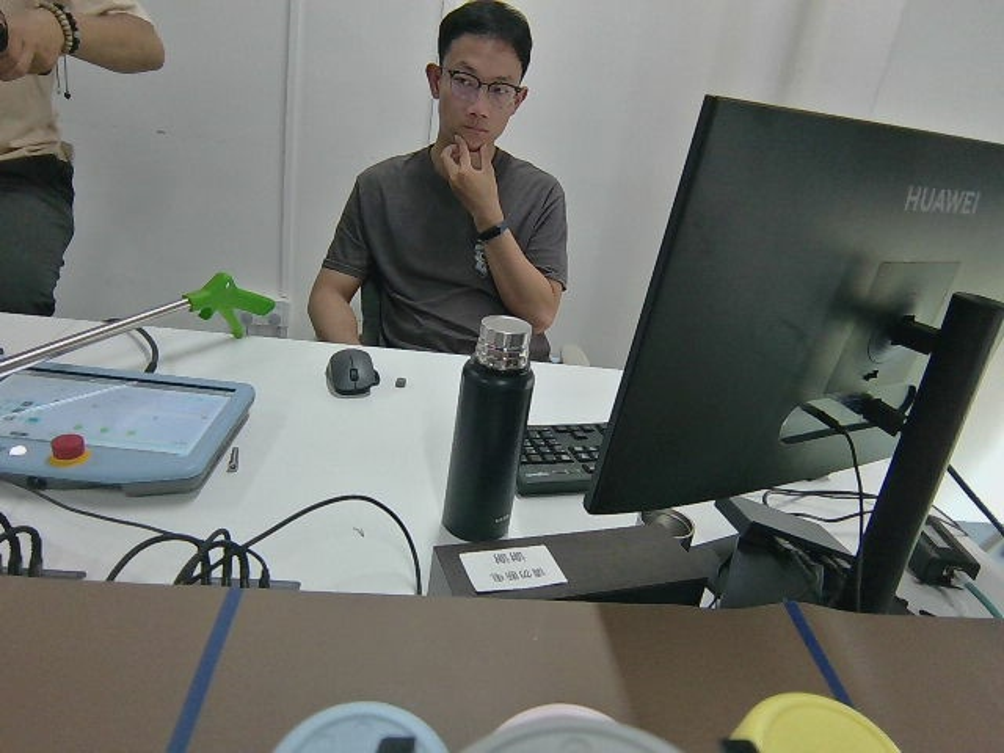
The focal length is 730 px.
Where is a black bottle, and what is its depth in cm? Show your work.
Pixel: (487, 427)
Edge pixels: (456, 423), (522, 434)
Size in pixels = sqrt((522 - 456)**2 + (434 - 423)**2) = 67 px
True size ~ 6.5 cm
Distance = focal length * true size / size in pixels = 730 * 6.5 / 67 = 70.8 cm
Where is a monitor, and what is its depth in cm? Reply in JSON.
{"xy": [753, 297], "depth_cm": 52.1}
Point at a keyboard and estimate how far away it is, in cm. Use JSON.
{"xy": [557, 454], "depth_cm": 88.6}
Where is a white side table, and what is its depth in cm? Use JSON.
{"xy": [314, 471], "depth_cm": 81.4}
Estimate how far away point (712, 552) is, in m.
0.753
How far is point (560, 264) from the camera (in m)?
1.503
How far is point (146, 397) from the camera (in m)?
0.848
